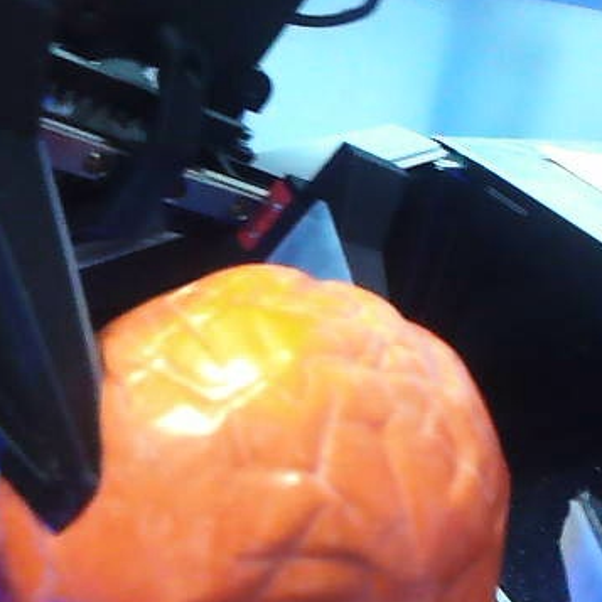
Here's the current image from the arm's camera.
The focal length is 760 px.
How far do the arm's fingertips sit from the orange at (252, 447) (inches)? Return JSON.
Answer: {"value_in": 0.4}
